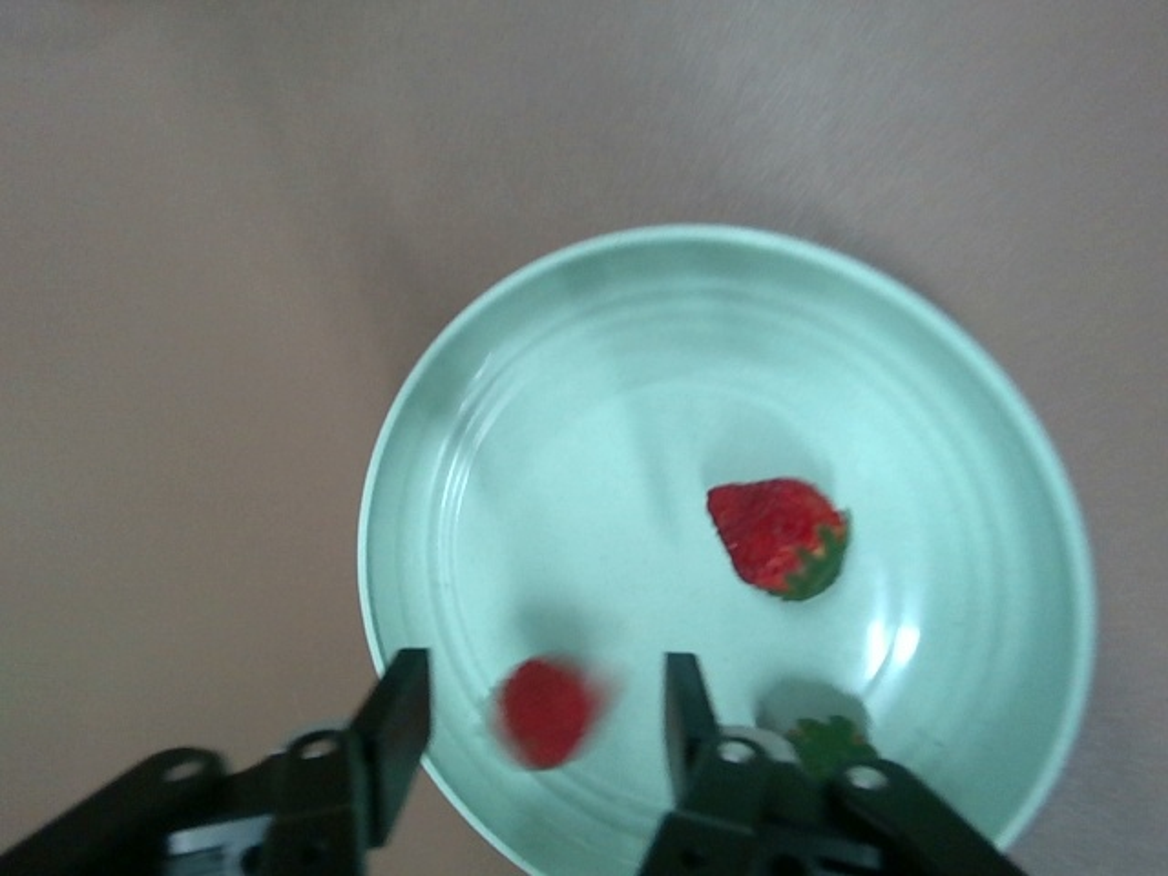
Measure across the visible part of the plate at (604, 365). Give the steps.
Real size ≈ 19.7 cm
Edges: (359, 570), (1080, 522)
Apparent size = √((1080 − 359)² + (570 − 522)²) = 723 px
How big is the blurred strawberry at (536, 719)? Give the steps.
Real size ≈ 2.7 cm
Edges: (511, 745), (582, 674)
Apparent size = √((582 − 511)² + (745 − 674)²) = 100 px
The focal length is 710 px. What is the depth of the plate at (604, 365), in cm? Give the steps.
Distance from the camera = focal length × real size / apparent size = 710 × 19.7 / 723 = 19.3 cm
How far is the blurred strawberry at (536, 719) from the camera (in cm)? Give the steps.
Distance from the camera = focal length × real size / apparent size = 710 × 2.7 / 100 = 19.2 cm
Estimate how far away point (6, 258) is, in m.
0.30
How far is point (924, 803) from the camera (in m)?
0.10
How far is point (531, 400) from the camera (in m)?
0.22
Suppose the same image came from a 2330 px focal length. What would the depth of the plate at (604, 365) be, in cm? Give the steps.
Distance from the camera = focal length × real size / apparent size = 2330 × 19.7 / 723 = 63.5 cm
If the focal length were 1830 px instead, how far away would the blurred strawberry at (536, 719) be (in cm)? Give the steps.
Distance from the camera = focal length × real size / apparent size = 1830 × 2.7 / 100 = 49.4 cm
